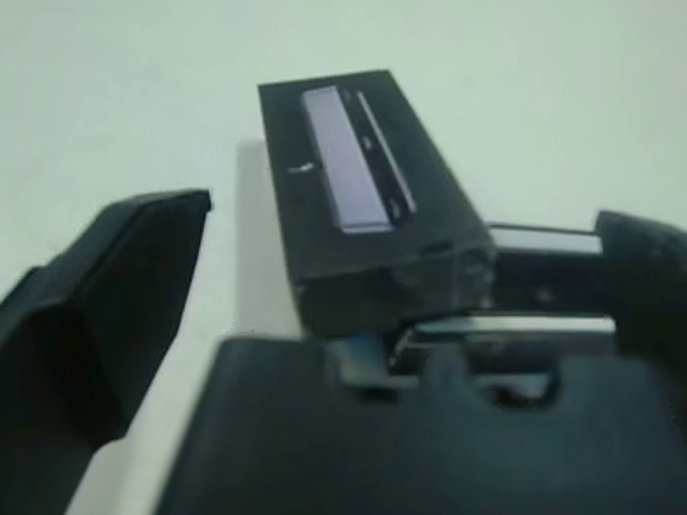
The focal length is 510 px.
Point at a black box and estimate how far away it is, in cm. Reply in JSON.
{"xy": [387, 241], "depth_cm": 13.7}
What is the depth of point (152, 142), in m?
0.198
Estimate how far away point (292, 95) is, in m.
0.194
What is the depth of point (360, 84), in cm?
19.9
